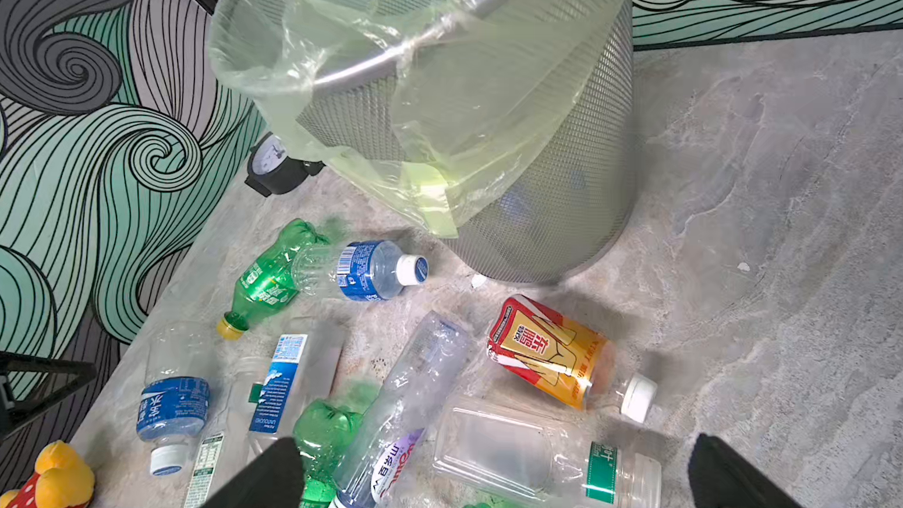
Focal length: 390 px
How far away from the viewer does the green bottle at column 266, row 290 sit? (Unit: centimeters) 48.0 centimeters
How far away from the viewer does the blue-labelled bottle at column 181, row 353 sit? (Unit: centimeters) 55.9 centimeters
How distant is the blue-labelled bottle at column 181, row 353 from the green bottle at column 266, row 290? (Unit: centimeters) 20.8 centimeters
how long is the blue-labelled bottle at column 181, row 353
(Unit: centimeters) 20.5 centimeters
